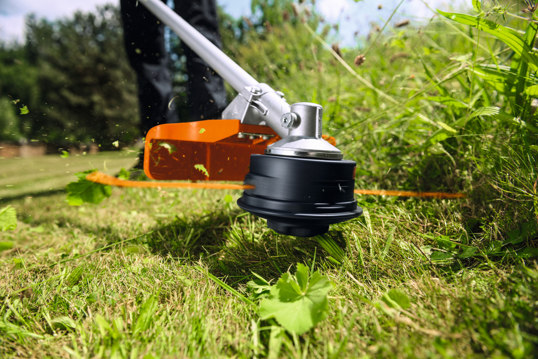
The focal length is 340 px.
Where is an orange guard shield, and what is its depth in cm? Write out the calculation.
Position in the image: (204, 149)
Opposite edges: (144, 156), (279, 139)
Apparent size = sqrt((279 - 144)^2 + (156 - 139)^2) = 136 px
Real size ≈ 16.8 cm
Distance = focal length * real size / apparent size = 340 * 16.8 / 136 = 42.0 cm
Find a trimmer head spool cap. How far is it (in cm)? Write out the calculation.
Position in the image: (301, 193)
Opposite edges: (246, 190), (355, 200)
Apparent size = sqrt((355 - 246)^2 + (200 - 190)^2) = 109 px
Real size ≈ 10.7 cm
Distance = focal length * real size / apparent size = 340 * 10.7 / 109 = 33.4 cm
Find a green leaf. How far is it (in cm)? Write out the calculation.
Position in the image: (297, 302)
Opposite edges: (259, 314), (332, 288)
Apparent size = sqrt((332 - 259)^2 + (314 - 288)^2) = 77 px
Real size ≈ 6.5 cm
Distance = focal length * real size / apparent size = 340 * 6.5 / 77 = 28.7 cm
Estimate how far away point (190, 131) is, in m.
0.393
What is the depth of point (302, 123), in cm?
35.5
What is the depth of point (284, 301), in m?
0.295
